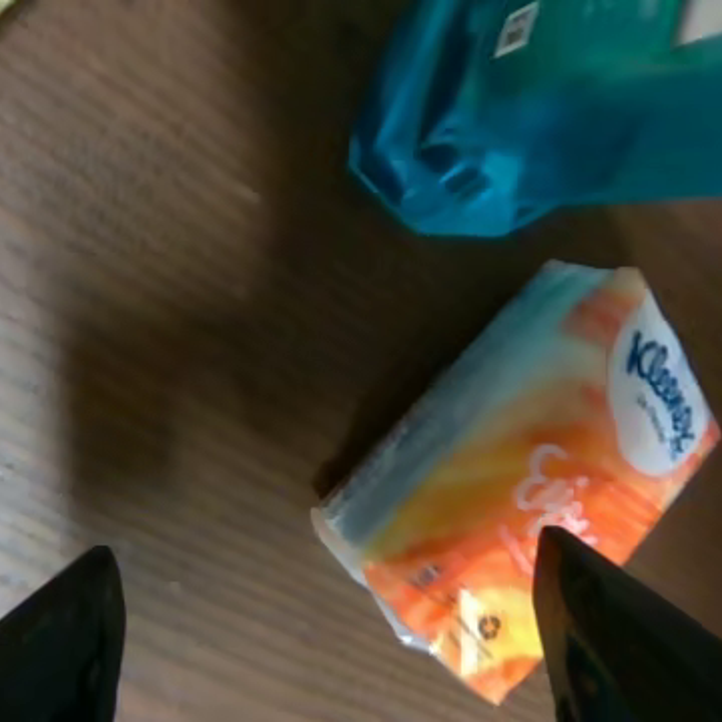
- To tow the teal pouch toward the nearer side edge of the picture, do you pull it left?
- no
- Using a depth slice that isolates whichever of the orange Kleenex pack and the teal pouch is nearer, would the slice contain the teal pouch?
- yes
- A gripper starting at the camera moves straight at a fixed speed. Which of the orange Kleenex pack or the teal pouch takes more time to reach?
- the orange Kleenex pack
